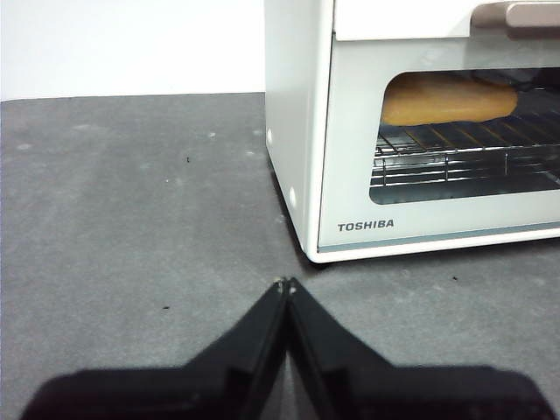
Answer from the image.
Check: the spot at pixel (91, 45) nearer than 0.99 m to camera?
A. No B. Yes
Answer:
B
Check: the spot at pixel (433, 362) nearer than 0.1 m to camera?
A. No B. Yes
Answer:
A
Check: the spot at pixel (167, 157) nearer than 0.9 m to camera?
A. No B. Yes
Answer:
B
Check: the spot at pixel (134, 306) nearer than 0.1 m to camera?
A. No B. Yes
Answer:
A
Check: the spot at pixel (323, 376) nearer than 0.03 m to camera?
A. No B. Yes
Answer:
A
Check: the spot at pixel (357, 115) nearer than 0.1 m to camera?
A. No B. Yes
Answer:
A
